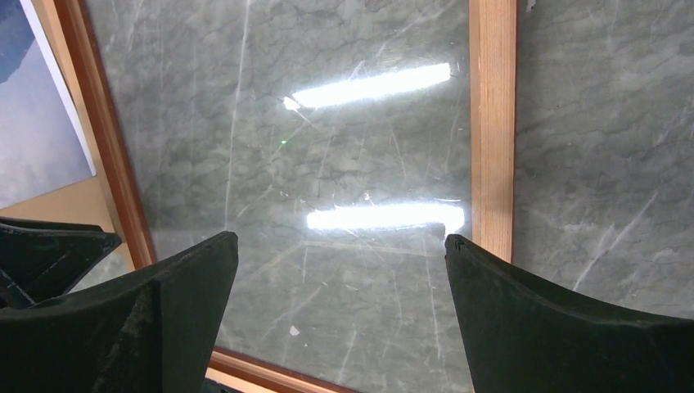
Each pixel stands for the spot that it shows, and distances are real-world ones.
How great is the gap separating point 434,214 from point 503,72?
0.268 feet

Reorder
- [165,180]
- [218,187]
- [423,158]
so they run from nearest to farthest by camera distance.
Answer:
[423,158] < [218,187] < [165,180]

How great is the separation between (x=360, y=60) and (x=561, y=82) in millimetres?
99

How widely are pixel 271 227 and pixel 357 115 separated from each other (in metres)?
0.11

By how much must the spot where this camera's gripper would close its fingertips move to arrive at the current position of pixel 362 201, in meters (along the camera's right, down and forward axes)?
(0.011, -0.015, 0.071)

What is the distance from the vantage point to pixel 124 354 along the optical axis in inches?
3.02

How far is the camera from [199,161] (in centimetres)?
27.4

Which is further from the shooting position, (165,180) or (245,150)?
(165,180)

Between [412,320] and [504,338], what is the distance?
0.15 meters

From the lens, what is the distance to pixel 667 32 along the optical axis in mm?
137

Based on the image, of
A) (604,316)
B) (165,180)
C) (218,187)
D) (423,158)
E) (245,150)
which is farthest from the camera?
(165,180)

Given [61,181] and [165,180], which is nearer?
[165,180]

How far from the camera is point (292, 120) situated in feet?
0.74

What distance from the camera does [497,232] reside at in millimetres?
179

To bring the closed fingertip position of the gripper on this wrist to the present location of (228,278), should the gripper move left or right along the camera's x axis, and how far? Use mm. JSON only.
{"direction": "left", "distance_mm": 43}

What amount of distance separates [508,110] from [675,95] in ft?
0.20

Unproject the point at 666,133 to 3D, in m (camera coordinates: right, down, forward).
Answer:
(0.130, -0.026, 0.146)

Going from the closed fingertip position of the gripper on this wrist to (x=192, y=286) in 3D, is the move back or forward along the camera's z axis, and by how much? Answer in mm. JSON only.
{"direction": "back", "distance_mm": 41}

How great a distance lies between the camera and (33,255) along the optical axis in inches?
10.56

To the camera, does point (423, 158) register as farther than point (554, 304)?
Yes

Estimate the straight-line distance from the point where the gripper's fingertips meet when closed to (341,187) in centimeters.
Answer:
7.8

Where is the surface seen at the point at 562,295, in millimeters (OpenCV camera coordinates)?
(49, 23, 82)

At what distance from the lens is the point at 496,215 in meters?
0.18

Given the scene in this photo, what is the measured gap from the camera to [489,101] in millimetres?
161

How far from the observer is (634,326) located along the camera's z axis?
0.159ft

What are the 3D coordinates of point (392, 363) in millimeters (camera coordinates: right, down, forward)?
(27, 118, 248)

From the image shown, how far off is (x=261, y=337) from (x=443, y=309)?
168mm
